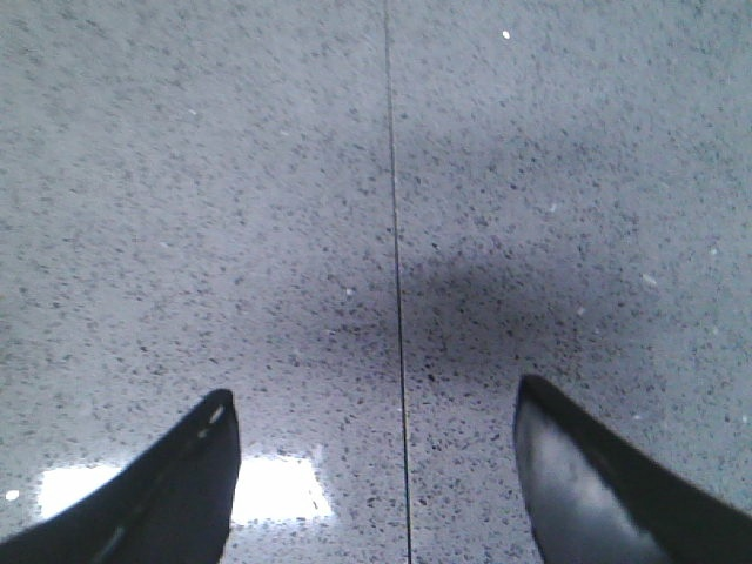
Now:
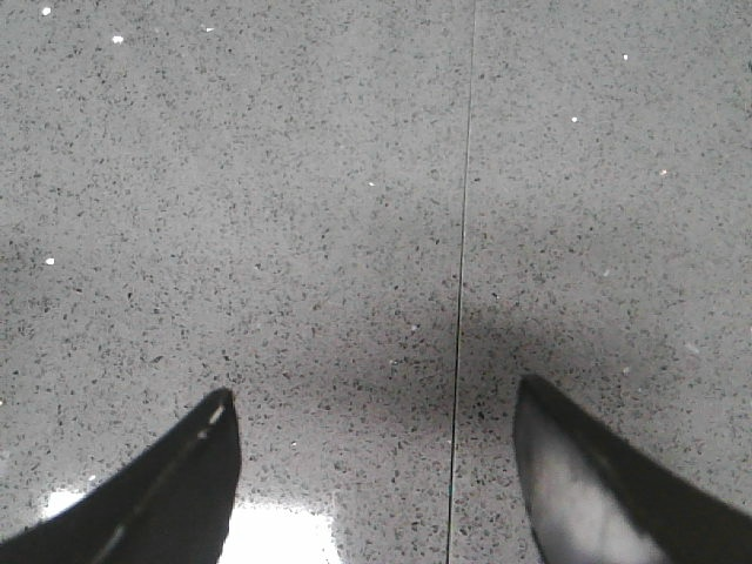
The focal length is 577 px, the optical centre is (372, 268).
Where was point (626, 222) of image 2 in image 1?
[571, 149]
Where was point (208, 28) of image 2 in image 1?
out of view
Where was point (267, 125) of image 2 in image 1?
[155, 74]
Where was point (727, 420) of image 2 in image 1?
[690, 351]
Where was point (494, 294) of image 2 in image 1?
[433, 244]
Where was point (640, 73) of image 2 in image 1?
out of view
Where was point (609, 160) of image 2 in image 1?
[548, 79]
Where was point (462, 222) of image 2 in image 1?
[391, 167]
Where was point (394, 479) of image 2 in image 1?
[343, 458]
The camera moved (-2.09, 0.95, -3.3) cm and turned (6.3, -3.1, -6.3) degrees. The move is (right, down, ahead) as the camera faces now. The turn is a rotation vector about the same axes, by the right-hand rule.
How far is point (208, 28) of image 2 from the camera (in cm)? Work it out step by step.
In image 1: out of view, so can't triangulate
Depth by eye ≈ 33.9 cm
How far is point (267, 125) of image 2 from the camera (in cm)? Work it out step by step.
In image 1: (155, 74)
Lens distortion: small
Without the rotation = (155, 74) rotated by (-6.3, 3.1, 6.3) degrees = (214, 125)
Parallax in x = 214 - 267 = -53 px
Pixels from centre = 214 - 372 = -158 px
Depth = (focal length · move right - pixels from centre · move ahead) / parallax = (577 · (-2.09) - (-158) · (-3.3)) / (-53) = (-1205.93 - 521.4) / (-53) = -1727.33 / (-53) = 32.6 cm
